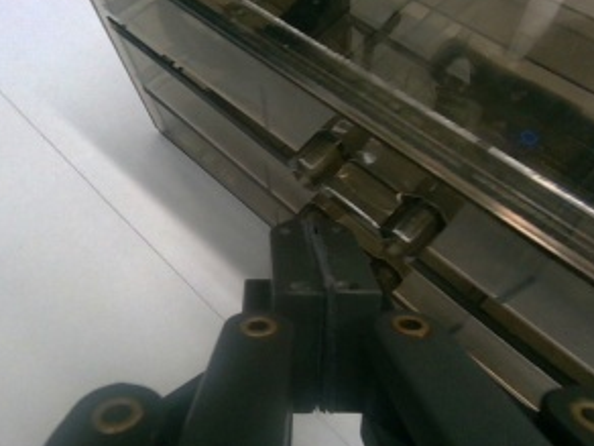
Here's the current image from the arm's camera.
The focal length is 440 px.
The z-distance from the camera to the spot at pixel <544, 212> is 3.1 in.
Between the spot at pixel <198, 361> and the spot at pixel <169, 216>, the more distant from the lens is the spot at pixel <169, 216>.
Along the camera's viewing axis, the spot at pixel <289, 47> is 3.8 in out.
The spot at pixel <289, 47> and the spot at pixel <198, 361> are 4.8 in apart.
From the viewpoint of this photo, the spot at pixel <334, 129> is 3.9 in away.
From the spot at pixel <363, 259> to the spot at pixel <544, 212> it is 1.3 in.
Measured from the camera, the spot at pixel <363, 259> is 3.5 in away.
